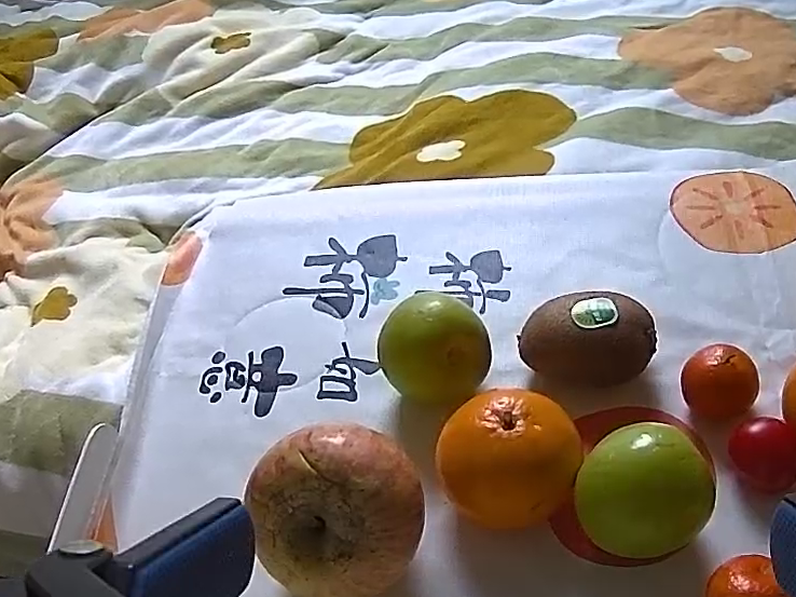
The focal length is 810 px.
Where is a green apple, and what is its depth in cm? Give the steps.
Pixel: (642, 490)
Edges: (575, 490), (714, 490)
Apparent size = 714 − 575 = 139 px
Real size ≈ 5.5 cm
Depth = focal length × real size / apparent size = 810 × 5.5 / 139 = 32.1 cm
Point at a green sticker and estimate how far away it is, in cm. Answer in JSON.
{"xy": [593, 310], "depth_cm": 37.6}
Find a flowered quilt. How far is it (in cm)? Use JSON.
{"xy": [18, 159], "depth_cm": 95.7}
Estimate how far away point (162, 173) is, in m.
0.91
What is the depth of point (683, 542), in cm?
31.0
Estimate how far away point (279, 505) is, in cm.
28.6
